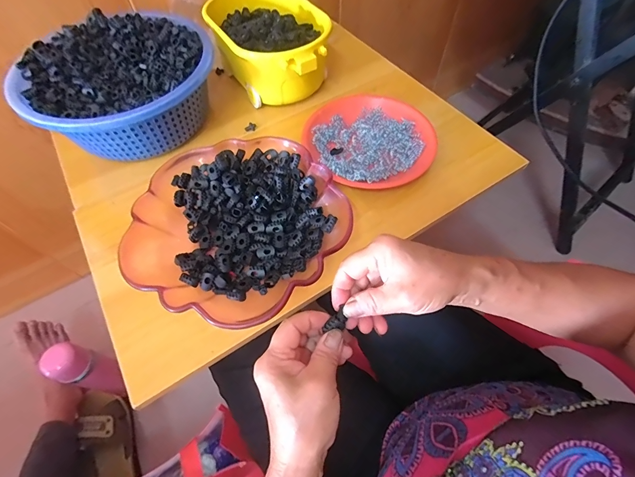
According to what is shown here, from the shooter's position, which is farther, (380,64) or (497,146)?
(380,64)

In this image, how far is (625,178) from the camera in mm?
1087

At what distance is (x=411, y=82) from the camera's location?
583 mm

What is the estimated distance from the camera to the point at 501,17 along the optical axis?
1137 millimetres

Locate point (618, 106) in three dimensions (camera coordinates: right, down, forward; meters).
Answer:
(1.040, -0.456, 1.127)

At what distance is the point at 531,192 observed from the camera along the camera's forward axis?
109.5 cm

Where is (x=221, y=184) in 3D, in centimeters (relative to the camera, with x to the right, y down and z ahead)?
(-12.6, -7.0, 42.5)

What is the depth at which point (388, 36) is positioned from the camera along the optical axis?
4.213 ft

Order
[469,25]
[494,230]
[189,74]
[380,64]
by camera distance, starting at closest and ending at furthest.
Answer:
[189,74]
[380,64]
[494,230]
[469,25]

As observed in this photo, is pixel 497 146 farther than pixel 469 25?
No

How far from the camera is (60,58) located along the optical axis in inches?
18.46

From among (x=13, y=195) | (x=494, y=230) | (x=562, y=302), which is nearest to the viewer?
(x=562, y=302)

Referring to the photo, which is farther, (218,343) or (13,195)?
(13,195)

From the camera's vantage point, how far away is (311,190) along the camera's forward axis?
1.351 feet

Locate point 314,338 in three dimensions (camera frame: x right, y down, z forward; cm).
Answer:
(-0.3, 9.2, 30.2)

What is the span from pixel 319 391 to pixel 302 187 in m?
0.25

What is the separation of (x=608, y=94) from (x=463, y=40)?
20.91 inches

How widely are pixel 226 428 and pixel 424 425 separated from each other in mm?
331

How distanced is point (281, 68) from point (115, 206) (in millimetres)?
315

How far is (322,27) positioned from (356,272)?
0.46 m

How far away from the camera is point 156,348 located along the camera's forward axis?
1.155 feet

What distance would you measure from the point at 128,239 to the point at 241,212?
130mm

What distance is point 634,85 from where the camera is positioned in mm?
1085
